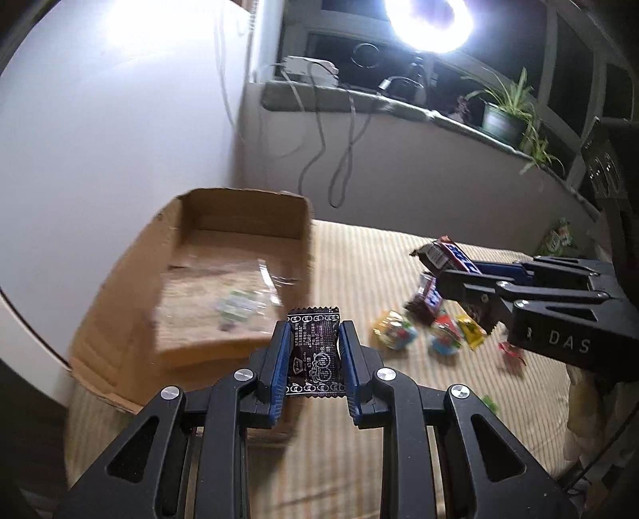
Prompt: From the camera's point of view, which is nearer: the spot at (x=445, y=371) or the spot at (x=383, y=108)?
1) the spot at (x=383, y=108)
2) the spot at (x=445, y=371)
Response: 2

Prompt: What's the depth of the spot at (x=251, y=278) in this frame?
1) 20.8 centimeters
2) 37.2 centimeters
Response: 1

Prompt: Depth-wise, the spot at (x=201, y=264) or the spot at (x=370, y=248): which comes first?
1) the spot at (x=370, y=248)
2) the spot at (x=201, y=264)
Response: 2

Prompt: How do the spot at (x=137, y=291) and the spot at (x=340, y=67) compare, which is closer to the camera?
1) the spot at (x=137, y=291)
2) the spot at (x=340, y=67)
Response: 1

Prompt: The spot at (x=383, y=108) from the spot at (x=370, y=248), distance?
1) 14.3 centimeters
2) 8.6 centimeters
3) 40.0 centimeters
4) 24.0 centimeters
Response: 3

